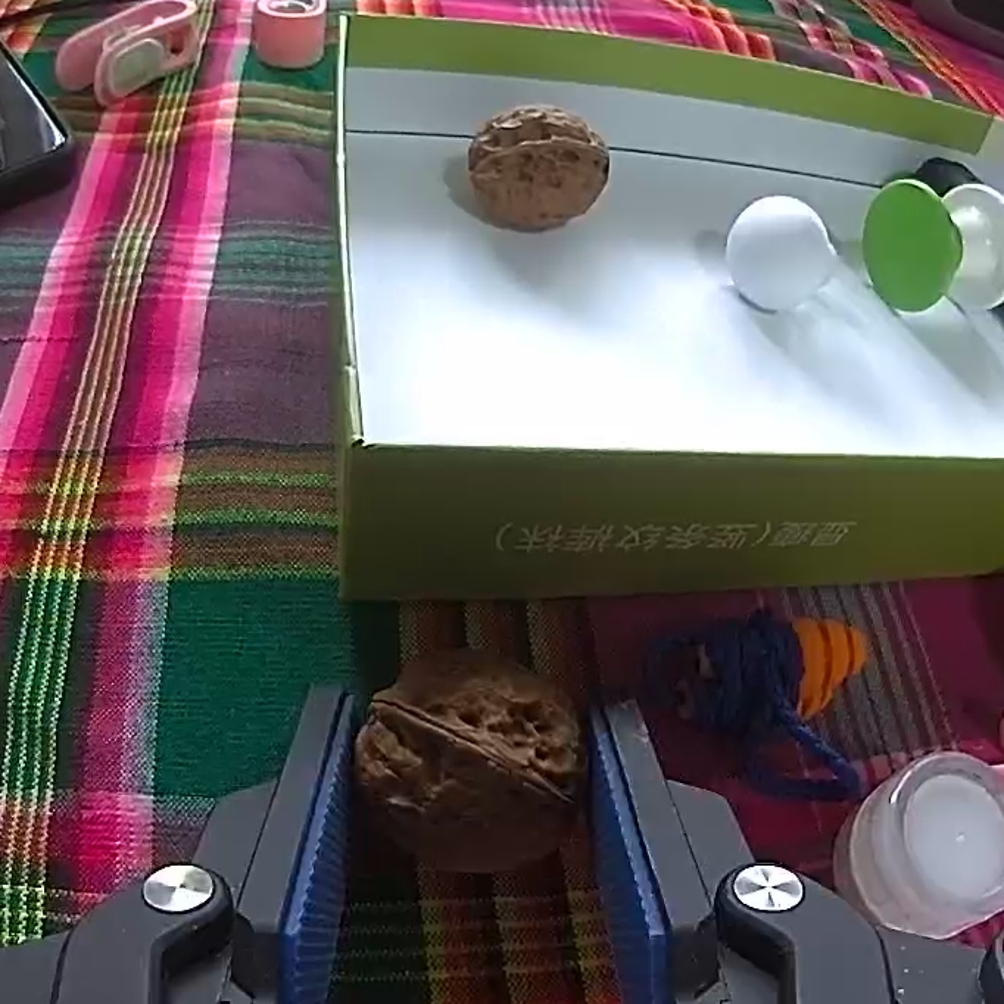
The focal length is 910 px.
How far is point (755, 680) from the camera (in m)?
0.125
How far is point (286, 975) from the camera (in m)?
0.072
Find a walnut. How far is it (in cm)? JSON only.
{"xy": [471, 750], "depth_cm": 10.6}
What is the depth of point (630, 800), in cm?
9.4
